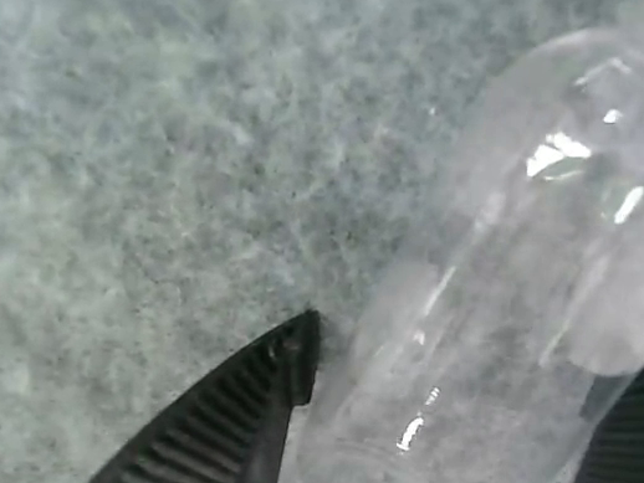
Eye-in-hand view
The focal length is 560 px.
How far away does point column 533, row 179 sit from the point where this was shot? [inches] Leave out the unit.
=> 5.1
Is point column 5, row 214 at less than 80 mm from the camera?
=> No
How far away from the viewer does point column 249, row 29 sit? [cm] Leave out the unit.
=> 10.0
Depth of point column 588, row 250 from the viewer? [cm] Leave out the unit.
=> 13.1
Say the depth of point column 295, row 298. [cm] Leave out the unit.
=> 11.8
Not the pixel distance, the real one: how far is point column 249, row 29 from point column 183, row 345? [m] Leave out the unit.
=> 0.066
